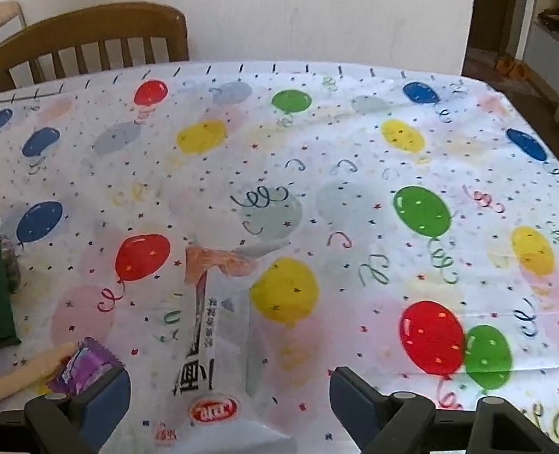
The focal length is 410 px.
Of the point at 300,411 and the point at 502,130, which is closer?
the point at 300,411

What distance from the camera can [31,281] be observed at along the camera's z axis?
239 millimetres

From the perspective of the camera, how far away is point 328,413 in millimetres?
180

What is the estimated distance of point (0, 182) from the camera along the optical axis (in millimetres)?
320

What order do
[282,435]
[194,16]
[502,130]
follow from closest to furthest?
[282,435]
[502,130]
[194,16]

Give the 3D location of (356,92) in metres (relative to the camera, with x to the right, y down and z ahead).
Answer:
(0.081, -0.139, 0.403)

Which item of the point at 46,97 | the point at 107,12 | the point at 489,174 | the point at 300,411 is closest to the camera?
the point at 300,411

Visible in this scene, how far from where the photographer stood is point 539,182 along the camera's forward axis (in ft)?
1.02

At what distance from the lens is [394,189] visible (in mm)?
298

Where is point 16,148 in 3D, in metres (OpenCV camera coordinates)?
(-0.271, -0.091, 0.361)

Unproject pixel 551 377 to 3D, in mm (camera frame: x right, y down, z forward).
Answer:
(164, 80, 190)

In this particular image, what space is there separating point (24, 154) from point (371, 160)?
1.070ft

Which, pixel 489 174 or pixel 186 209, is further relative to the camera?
pixel 489 174

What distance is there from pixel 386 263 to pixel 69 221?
227 mm

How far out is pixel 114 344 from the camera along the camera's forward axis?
0.682 feet

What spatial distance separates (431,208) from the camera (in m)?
0.28

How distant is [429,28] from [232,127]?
2.998 ft

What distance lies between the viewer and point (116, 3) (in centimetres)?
65.1

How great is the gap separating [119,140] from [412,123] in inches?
10.63

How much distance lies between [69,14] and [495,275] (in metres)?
0.81

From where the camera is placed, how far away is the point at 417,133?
0.35 metres

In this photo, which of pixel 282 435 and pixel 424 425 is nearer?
pixel 424 425

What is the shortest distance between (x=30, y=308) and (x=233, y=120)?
0.773 feet
